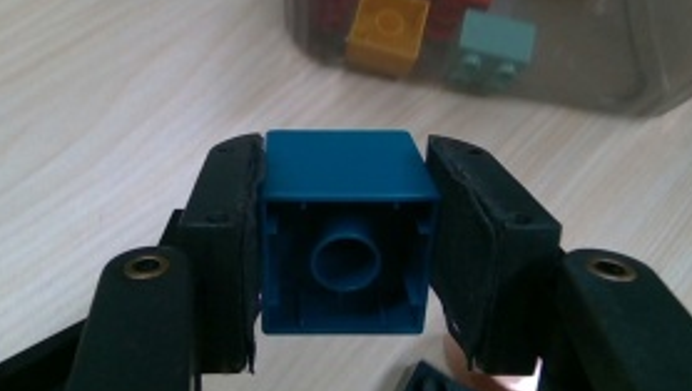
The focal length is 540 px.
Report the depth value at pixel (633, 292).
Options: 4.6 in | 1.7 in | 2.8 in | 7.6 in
2.8 in

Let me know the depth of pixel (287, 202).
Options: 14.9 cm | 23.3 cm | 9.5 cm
9.5 cm

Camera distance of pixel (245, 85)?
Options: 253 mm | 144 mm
253 mm

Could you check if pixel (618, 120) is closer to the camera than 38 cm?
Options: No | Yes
Yes

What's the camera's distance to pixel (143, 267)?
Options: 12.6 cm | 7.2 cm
7.2 cm

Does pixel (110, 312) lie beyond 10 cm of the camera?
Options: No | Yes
No

